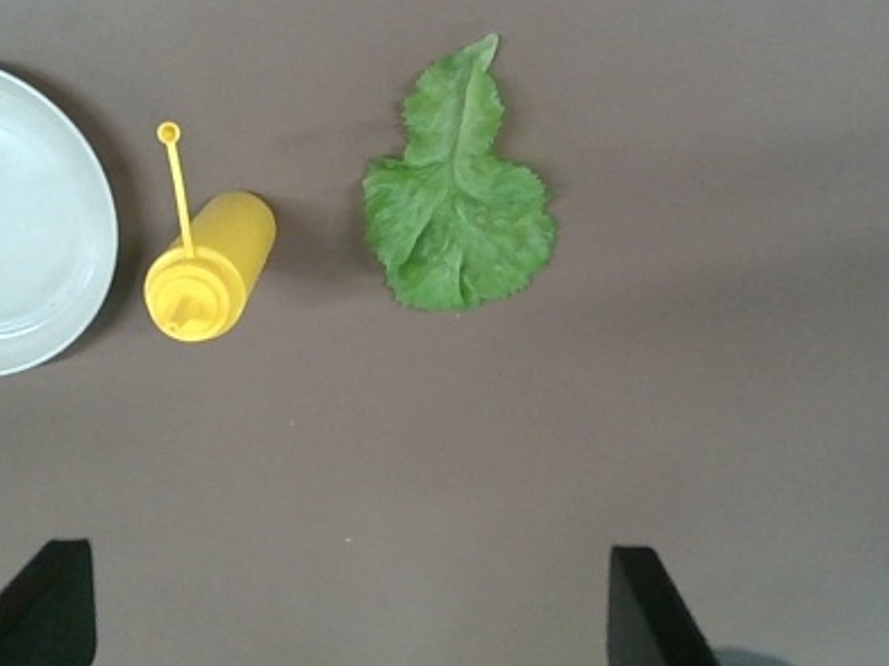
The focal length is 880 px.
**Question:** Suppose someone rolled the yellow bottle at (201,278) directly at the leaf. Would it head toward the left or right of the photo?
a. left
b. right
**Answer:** b

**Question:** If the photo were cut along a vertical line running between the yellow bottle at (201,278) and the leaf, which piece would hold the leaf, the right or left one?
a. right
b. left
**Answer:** a

